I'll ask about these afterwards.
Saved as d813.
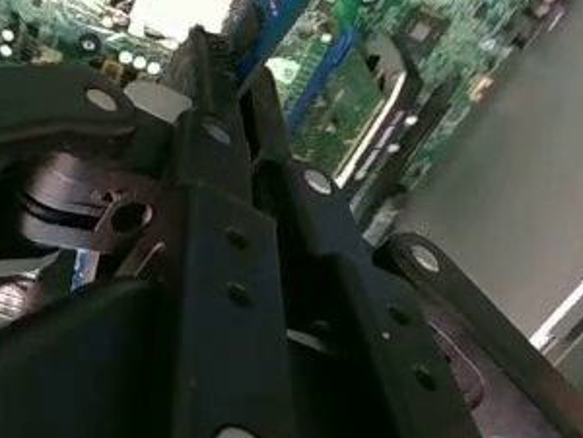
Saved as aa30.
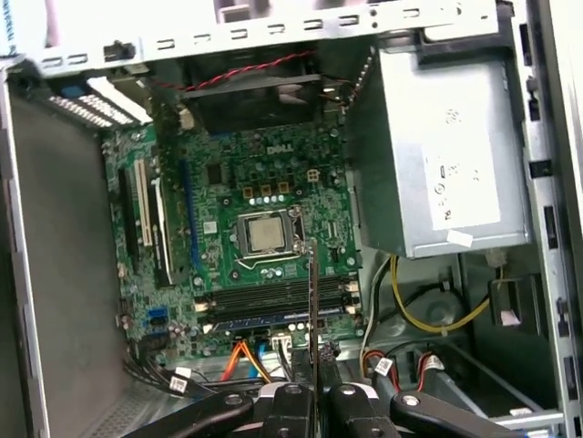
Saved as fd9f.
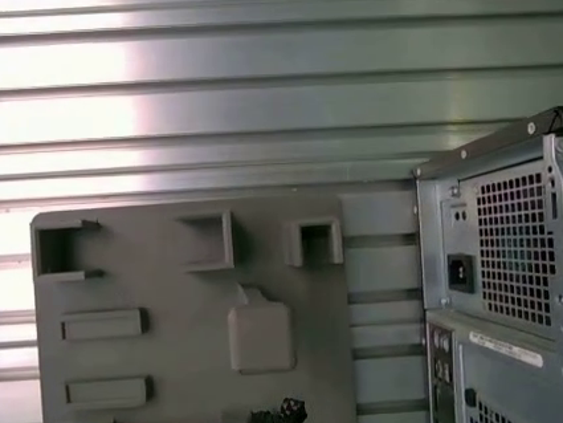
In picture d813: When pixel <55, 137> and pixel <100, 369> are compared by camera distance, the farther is pixel <55, 137>.
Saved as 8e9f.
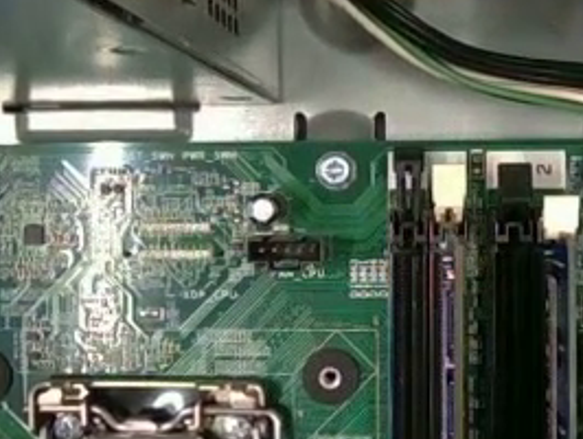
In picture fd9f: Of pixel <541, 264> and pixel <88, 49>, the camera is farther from pixel <88, 49>.
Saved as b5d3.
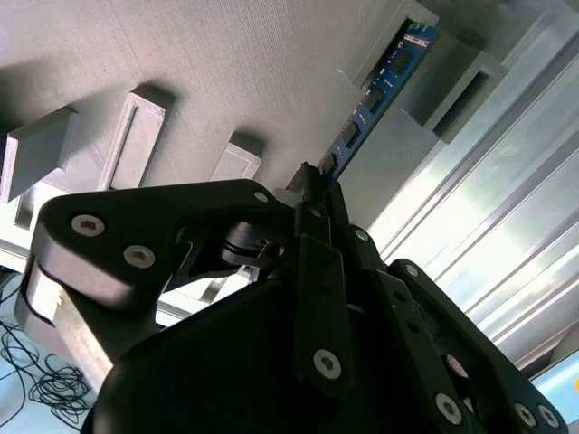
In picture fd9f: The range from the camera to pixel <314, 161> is 382 millimeters.
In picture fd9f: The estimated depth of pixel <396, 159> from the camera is 389 millimeters.
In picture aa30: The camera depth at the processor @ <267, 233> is 362 millimeters.
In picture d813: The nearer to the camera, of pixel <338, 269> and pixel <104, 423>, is pixel <104, 423>.
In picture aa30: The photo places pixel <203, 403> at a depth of 103 millimeters.
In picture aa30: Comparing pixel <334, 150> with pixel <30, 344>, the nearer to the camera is pixel <30, 344>.
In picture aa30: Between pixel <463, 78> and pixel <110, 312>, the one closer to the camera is pixel <463, 78>.
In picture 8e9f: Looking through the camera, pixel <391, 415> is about 161 millimeters away.
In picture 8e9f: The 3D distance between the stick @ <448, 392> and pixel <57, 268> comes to 88 millimeters.
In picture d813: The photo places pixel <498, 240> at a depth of 369 millimeters.
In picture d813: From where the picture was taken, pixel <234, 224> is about 99 millimeters away.
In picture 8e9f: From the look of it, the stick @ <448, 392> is 156 millimeters from the camera.
